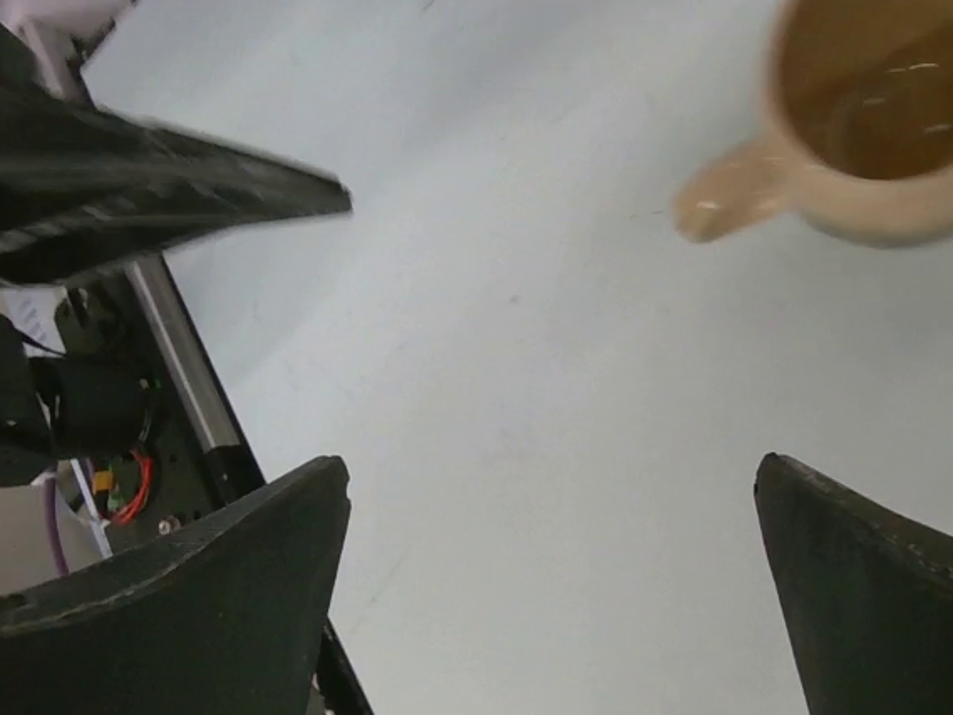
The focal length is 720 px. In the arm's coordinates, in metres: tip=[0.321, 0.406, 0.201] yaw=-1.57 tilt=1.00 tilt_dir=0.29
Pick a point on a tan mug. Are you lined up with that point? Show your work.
Tan mug: pixel (922, 67)
Where the gripper would land if lowered straight down: (726, 444)
Gap right in the image ≈ 0.082 m
Gap up in the image ≈ 0.151 m
Image right, in the arm's axes = (cos(yaw), sin(yaw)) = (cos(-1.57), sin(-1.57)) = (0.001, -1.000)
Image up, in the arm's axes = (-sin(yaw), cos(yaw)) = (1.000, 0.001)
Move = gap right · image right + gap up · image up = 0.082 · (0.001, -1.000) + 0.151 · (1.000, 0.001) = (0.151, -0.082) m
Goal = tip + move = (0.321, 0.406) + (0.151, -0.082) = (0.472, 0.324) m
Distance to move = √(0.151² + (-0.082)²) = 0.172 m
Lined up (within 0.02 m)? 0.172 ≥ 0.02, so no
